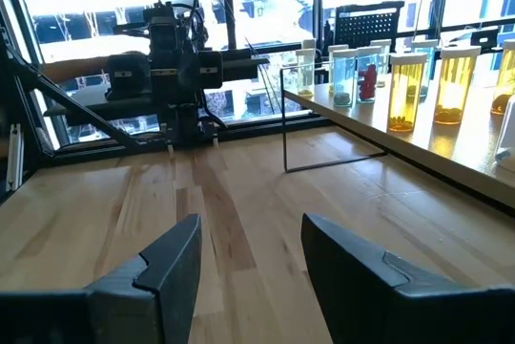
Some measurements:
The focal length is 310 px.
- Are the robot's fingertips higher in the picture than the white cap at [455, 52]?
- No.
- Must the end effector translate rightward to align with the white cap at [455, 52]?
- Yes.
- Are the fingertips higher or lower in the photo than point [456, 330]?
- Higher.
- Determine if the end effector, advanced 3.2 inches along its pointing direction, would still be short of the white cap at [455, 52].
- Yes.
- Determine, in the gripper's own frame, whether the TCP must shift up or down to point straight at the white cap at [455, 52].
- Up.
